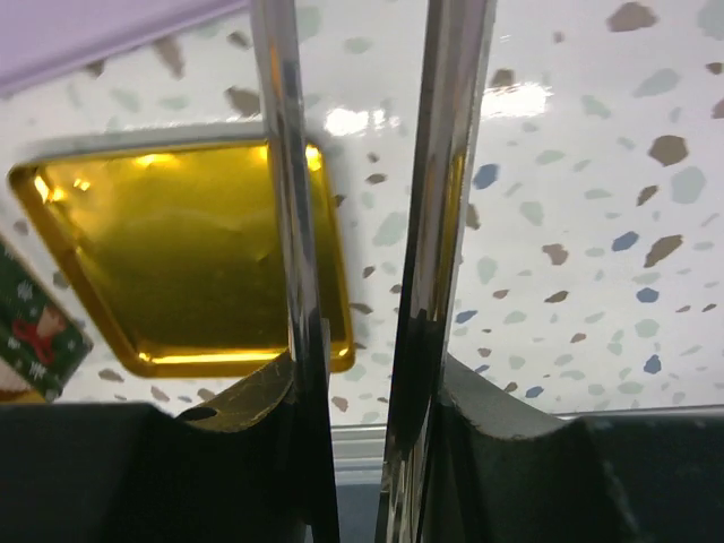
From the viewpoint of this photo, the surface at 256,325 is thirty-two centimetres away.
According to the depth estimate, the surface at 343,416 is thirty-eight centimetres from the camera.
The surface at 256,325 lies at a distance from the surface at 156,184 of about twelve centimetres.
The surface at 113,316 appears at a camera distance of thirty-one centimetres.
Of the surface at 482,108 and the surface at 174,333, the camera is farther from the surface at 174,333.
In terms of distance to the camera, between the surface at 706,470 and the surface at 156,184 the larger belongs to the surface at 156,184.
